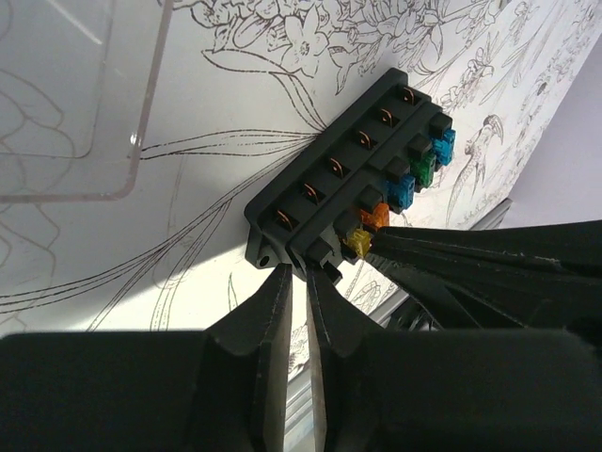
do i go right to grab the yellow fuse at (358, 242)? Yes.
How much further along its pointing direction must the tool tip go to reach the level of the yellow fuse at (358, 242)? Approx. 7 millimetres.
